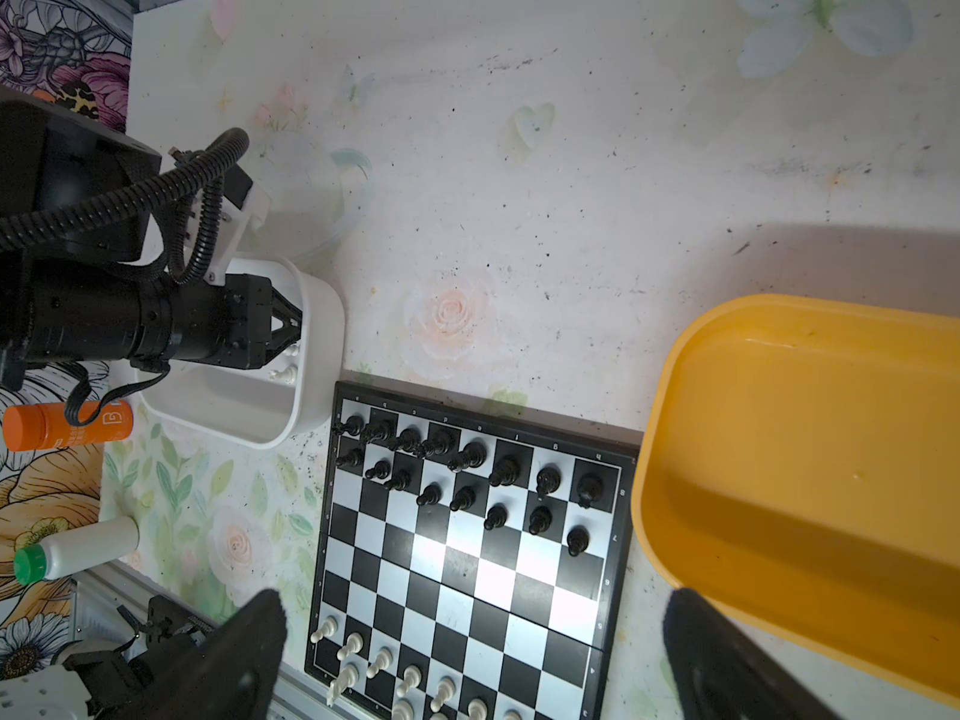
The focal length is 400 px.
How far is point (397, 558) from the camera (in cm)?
36.6
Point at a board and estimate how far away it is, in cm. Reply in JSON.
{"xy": [483, 606], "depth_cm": 33.3}
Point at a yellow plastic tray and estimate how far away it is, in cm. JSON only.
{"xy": [848, 483], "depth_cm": 24.9}
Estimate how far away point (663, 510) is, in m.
0.282
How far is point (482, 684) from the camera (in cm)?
33.4
